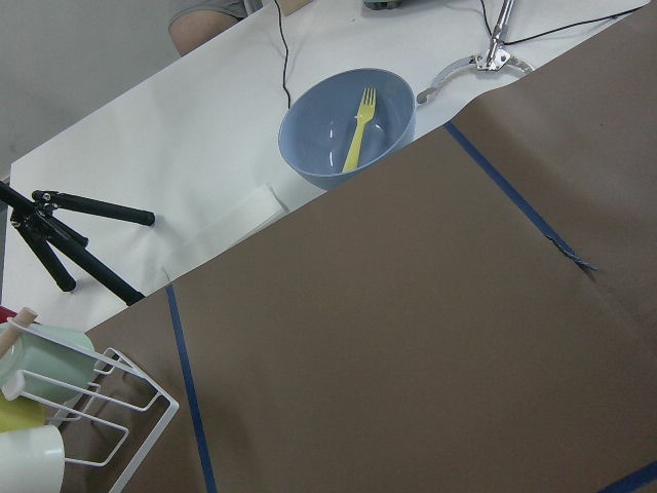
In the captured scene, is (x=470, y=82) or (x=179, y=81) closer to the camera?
(x=470, y=82)

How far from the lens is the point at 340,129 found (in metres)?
0.714

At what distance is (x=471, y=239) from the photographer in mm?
484

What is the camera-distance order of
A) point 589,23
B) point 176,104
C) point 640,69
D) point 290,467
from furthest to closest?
point 176,104 → point 589,23 → point 640,69 → point 290,467

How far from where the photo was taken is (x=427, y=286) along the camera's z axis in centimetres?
47.7

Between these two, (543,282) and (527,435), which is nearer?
(527,435)

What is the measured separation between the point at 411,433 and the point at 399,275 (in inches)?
6.08

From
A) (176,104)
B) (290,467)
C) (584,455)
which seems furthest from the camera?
(176,104)

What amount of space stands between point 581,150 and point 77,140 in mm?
999

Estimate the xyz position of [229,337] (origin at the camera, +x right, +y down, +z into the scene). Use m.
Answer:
(-0.110, 0.098, 0.528)

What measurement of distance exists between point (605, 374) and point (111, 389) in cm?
50.1

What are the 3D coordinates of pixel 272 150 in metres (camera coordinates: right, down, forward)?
(-0.096, -0.168, 0.811)

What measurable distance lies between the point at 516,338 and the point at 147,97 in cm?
93.2

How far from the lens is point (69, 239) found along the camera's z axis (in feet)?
2.166

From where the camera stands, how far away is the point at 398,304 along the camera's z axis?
47.7cm

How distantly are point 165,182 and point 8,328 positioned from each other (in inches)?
19.88

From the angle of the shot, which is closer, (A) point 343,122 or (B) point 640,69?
(B) point 640,69

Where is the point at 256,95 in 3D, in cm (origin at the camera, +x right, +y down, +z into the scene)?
(-13.8, -29.2, 90.6)

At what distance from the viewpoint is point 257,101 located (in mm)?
895

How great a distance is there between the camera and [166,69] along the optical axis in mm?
1070

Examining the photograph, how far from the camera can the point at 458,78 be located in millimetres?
750

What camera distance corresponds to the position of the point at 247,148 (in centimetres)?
83.6

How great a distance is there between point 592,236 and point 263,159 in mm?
528
